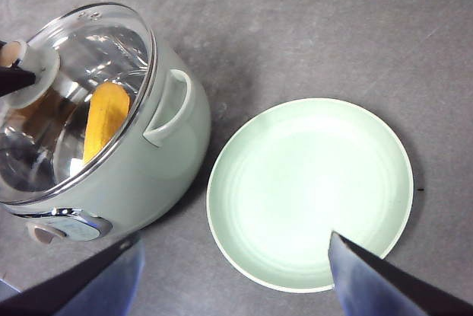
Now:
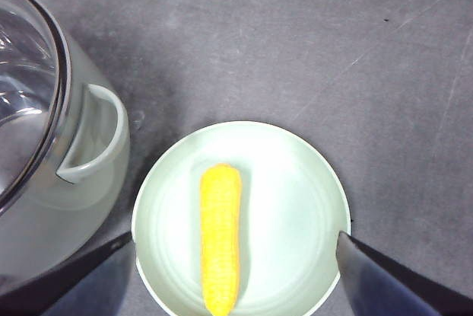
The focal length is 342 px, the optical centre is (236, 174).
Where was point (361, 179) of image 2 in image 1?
[435, 148]
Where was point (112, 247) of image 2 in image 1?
on the gripper
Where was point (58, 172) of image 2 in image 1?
[144, 134]
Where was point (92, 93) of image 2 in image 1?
[172, 75]
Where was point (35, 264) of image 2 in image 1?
[133, 213]
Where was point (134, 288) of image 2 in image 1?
[209, 246]
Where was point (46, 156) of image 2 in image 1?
[134, 120]
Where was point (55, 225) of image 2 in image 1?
[145, 179]
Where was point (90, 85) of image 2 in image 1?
[171, 70]
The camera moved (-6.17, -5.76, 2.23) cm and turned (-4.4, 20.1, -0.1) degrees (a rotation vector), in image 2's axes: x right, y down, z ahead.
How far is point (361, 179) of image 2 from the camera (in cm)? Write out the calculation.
Match in image 1: (435, 148)
Lens distortion: small
With the camera's turn undone = (435, 148) rotated by (4.4, -20.1, 0.1) degrees = (298, 126)
Shift in x = 298 - 361 = -63 px
Pixels from centre = 298 - 236 = 62 px
Depth = (focal length * move right - pixels from centre * move ahead) / shift = (342 * (-6.17) - 62 * 2.23) / (-63) = (-2110.14 - 138.26) / (-63) = -2248.4 / (-63) = 35.7 cm
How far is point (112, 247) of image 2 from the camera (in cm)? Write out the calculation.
Match in image 1: it moves with the camera, so can't triangulate
Depth ≈ 11.2 cm
